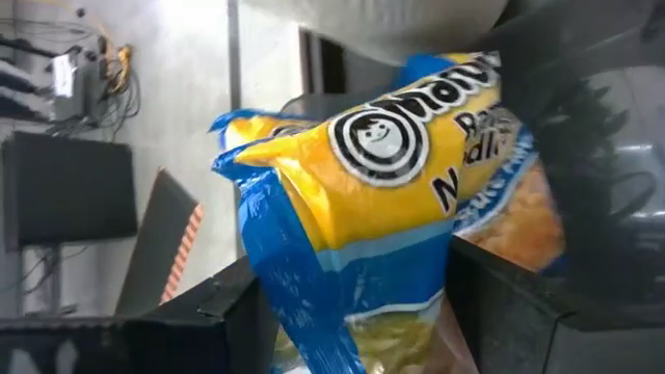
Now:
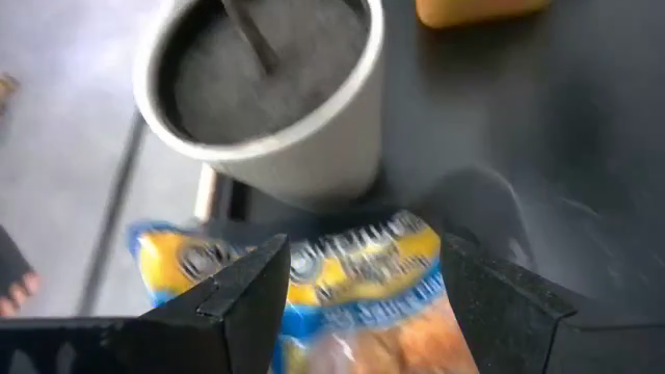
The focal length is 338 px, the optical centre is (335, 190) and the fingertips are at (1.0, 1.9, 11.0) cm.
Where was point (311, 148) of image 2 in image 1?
out of view
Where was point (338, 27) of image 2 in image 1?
out of view
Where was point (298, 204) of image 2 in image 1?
[403, 53]
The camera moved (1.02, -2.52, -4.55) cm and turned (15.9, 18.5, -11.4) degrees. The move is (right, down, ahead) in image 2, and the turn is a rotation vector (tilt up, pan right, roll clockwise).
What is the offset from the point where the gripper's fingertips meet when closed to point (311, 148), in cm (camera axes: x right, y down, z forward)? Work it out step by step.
Match in image 1: out of view, so can't triangulate
Depth by eye ≈ 14.9 cm
Right of the camera = (x - centre x) × depth / focal length = (311 - 335) × 14.9 / 338 = -1.1 cm
Down from the camera = (y - centre y) × depth / focal length = (148 - 190) × 14.9 / 338 = -1.9 cm
Offset = (right, down, depth) - fingertips = (-1.1, -1.9, 14.9) - (1.0, 1.9, 11.0) = (-2.1, -3.8, 3.9) cm
Between the fingers? no
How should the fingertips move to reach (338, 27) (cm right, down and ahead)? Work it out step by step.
Match in image 1: out of view, so can't triangulate
Depth by eye ≈ 17.7 cm
Right of the camera = (x - centre x) × depth / focal length = (338 - 335) × 17.7 / 338 = 0.2 cm
Down from the camera = (y - centre y) × depth / focal length = (27 - 190) × 17.7 / 338 = -8.5 cm
Offset = (right, down, depth) - fingertips = (0.2, -8.5, 17.7) - (1.0, 1.9, 11.0) = (-0.8, -10.4, 6.7) cm
Between the fingers? no
